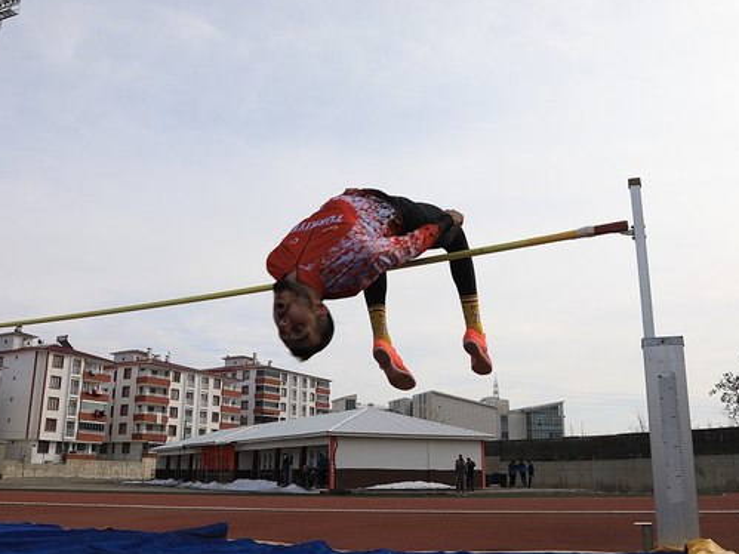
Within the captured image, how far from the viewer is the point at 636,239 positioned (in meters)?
3.82

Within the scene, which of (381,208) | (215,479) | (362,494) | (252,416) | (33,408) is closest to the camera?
(381,208)

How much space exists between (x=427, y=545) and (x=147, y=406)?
46.6 meters

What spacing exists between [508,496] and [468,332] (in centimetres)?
1338

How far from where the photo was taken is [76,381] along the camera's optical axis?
4518cm

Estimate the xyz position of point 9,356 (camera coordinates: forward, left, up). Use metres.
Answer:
(44.55, 22.57, -4.97)

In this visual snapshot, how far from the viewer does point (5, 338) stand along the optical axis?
4605 cm

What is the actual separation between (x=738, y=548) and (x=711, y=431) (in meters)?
13.6

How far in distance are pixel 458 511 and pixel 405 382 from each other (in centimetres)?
865

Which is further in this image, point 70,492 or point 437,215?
point 70,492

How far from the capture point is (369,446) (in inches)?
831

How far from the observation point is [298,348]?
3.35 m

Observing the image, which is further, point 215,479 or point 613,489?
point 215,479

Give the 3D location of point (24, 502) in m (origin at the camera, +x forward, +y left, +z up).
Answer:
(14.26, 6.91, -4.52)

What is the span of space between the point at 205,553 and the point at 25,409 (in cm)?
4470

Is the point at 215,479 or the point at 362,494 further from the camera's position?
the point at 215,479

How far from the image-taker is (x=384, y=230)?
362 centimetres

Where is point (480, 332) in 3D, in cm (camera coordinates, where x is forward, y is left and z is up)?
(388, -61, -31)

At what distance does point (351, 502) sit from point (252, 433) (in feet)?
42.1

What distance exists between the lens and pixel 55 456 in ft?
145

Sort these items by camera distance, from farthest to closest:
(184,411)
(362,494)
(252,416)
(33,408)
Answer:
(252,416) → (184,411) → (33,408) → (362,494)

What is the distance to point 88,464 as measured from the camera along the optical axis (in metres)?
37.2

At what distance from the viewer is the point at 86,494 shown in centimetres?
1855
